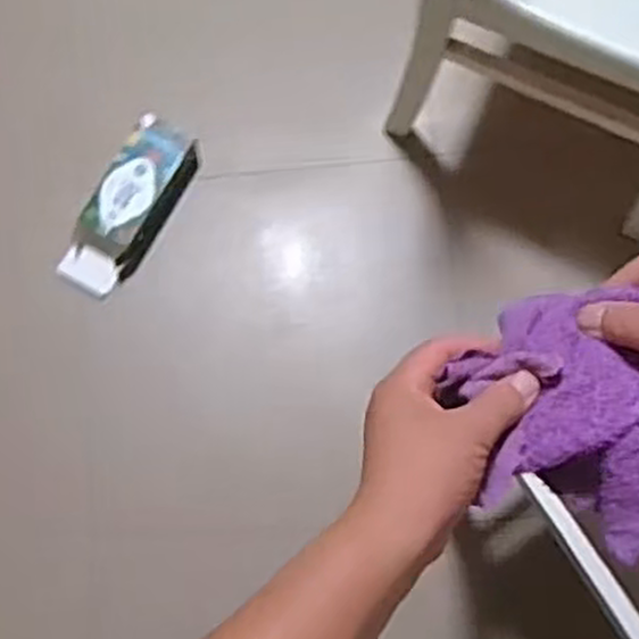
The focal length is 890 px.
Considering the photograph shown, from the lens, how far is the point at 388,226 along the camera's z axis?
1.403 meters

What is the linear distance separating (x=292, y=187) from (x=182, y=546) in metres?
0.600

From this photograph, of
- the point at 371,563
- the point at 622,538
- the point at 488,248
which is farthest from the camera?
the point at 488,248

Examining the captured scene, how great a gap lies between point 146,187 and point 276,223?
216 mm

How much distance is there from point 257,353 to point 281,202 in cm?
24.6

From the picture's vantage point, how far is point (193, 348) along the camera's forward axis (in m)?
1.459

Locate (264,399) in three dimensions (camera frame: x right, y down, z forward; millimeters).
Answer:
(-91, 132, 1458)

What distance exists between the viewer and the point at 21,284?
140.3 centimetres

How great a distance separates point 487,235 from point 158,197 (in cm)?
52.6

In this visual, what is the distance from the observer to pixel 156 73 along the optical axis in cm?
150.7

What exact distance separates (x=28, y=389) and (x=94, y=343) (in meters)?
0.126

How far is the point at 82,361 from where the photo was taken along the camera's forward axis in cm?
141.9

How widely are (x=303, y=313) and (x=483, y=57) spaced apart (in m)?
0.475

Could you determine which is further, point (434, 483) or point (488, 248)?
point (488, 248)

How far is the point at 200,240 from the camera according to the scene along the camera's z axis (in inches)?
57.36

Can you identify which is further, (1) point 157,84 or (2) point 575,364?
(1) point 157,84

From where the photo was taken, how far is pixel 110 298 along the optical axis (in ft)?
4.706

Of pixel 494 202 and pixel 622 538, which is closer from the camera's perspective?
pixel 622 538

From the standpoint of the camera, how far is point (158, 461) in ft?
4.692

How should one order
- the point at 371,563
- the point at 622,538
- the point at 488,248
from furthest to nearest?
the point at 488,248 > the point at 622,538 > the point at 371,563

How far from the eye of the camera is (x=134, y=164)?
142.9cm

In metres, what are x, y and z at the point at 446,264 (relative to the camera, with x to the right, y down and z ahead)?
(0.196, -0.085, 1.391)

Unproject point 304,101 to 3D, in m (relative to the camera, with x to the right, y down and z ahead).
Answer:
(-0.026, -0.366, 1.522)
